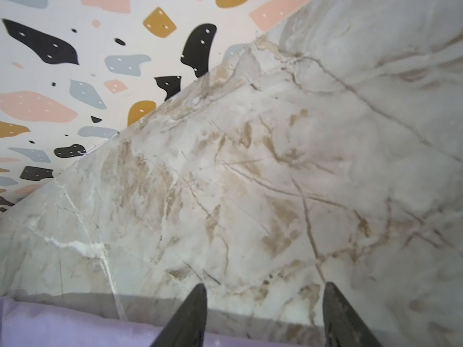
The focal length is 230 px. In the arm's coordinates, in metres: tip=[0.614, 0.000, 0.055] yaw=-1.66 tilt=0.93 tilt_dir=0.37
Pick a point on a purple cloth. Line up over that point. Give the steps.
Purple cloth: pixel (43, 336)
Where the gripper would land: (289, 286)
Gap right in the image ≈ -0.262 m
Gap up in the image ≈ -0.057 m
Image right, in the arm's axes = (cos(yaw), sin(yaw)) = (cos(-1.66), sin(-1.66)) = (-0.089, -0.996)
Image up, in the arm's axes = (-sin(yaw), cos(yaw)) = (0.996, -0.089)
Move = gap right × image right + gap up × image up = -0.262 × (-0.089, -0.996) + (-0.057) × (0.996, -0.089) = (-0.033, 0.266) m
Target = tip + move = (0.614, 0.000) + (-0.033, 0.266) = (0.581, 0.266) m
Length of the move = √((-0.033)² + 0.266²) = 0.268 m
Lined up before moving (within 0.02 m)? 0.268 ≥ 0.02, so no
